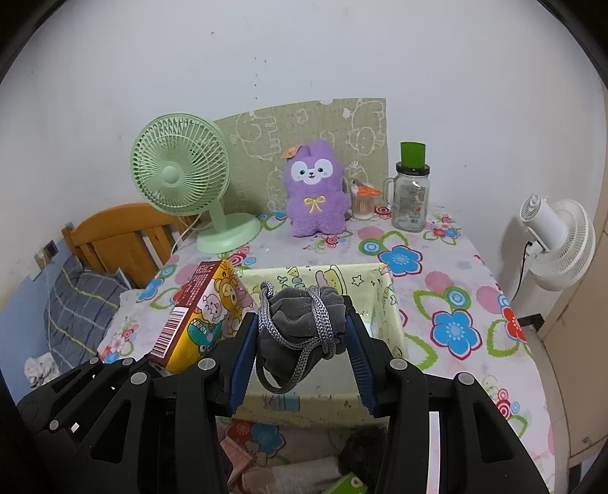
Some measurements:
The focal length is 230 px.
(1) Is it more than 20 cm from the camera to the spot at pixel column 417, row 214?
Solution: yep
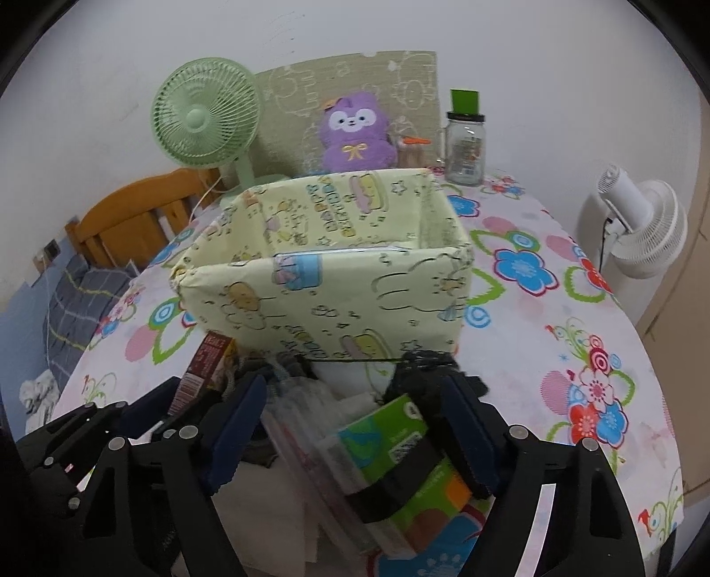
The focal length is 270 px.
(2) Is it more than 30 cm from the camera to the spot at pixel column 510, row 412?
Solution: nope
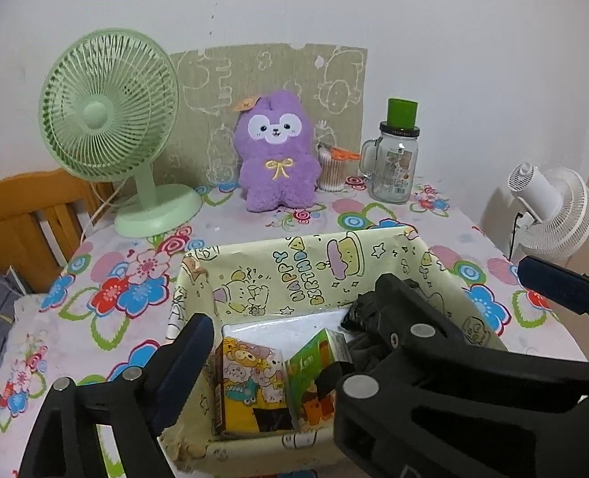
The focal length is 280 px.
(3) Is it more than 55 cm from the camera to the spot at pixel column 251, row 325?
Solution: nope
